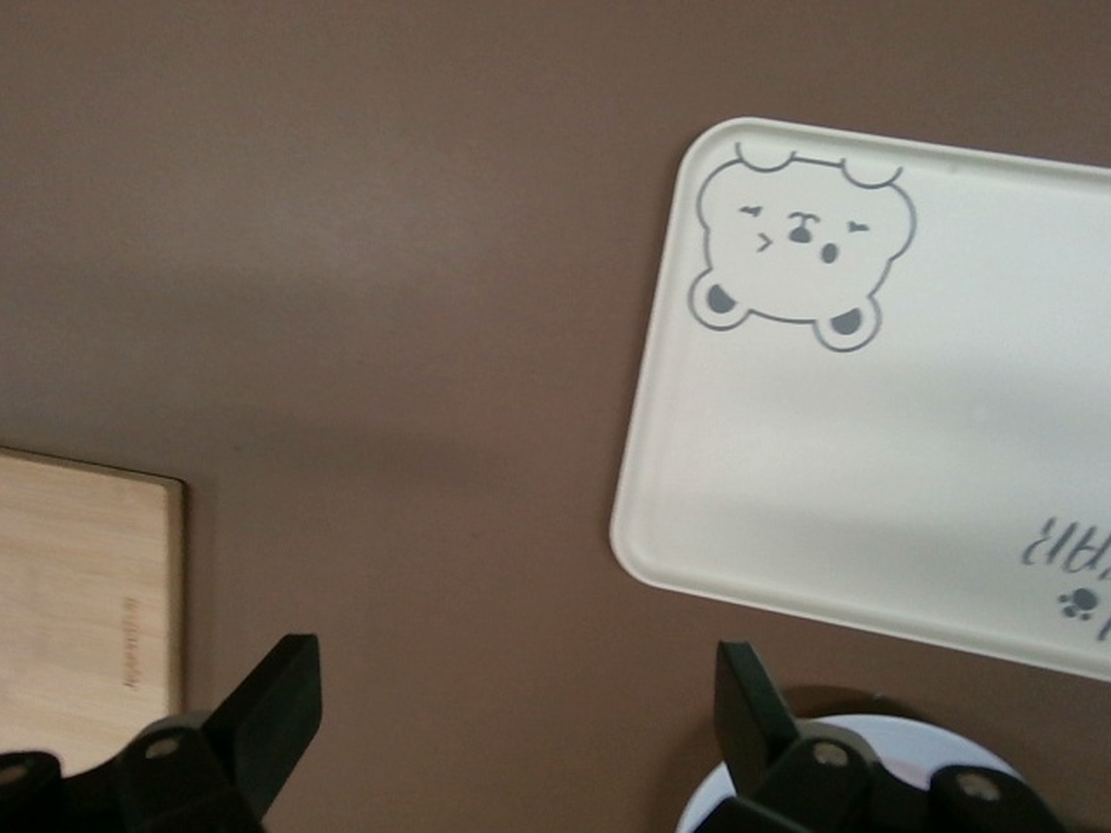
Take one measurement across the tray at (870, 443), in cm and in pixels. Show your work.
True span ≈ 27.0 cm
Edge pixels: (856, 627), (943, 149)
Span in the image = sqrt((943 - 856)^2 + (627 - 149)^2) = 486 px
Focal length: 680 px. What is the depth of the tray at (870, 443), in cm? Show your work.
Depth = focal length * true span / span in the image = 680 * 27.0 / 486 = 37.8 cm
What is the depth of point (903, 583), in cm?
38.9
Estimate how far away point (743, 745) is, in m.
0.13
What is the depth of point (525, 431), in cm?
40.8
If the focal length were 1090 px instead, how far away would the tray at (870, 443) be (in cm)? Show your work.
Depth = focal length * true span / span in the image = 1090 * 27.0 / 486 = 60.6 cm
